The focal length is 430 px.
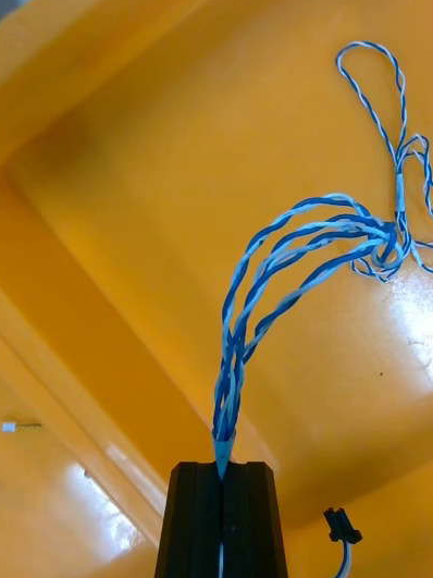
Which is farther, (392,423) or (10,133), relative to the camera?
(392,423)

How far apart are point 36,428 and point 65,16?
0.798ft

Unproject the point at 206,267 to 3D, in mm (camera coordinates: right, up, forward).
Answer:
(-6, 13, 247)

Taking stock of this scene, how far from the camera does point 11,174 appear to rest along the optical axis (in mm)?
235

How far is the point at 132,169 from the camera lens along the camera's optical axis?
0.231m

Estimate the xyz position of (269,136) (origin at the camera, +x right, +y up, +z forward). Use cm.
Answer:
(2.8, 8.0, 22.1)

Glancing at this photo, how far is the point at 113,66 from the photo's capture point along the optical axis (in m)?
0.211

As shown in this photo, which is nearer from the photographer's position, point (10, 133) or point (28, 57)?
point (28, 57)

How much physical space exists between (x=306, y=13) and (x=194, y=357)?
197 millimetres

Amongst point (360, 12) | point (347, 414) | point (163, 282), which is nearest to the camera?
point (360, 12)

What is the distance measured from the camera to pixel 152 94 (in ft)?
0.717

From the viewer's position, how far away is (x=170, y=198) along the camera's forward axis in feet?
0.772

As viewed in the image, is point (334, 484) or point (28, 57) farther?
point (334, 484)

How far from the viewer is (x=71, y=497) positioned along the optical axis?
1.001 feet

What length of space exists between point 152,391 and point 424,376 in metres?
0.163

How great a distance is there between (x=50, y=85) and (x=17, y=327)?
0.360ft

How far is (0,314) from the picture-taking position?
0.634 feet

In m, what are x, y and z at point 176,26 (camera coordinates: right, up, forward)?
(-0.020, 0.131, 0.207)

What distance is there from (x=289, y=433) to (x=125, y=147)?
201 mm

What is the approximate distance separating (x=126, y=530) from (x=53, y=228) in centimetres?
21.9

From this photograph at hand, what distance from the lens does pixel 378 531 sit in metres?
0.267

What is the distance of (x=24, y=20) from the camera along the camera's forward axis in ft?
0.497

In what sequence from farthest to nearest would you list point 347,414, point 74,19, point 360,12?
point 347,414 > point 360,12 > point 74,19
